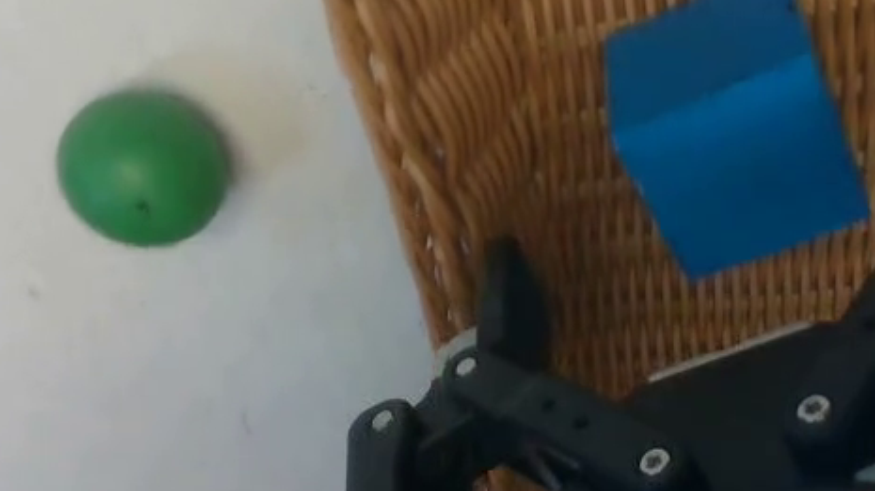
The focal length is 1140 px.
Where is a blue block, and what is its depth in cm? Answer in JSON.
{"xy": [723, 111], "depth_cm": 26.2}
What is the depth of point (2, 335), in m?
0.390
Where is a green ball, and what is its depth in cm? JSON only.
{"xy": [142, 158], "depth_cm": 30.4}
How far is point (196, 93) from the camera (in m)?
0.331
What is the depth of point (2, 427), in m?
0.418
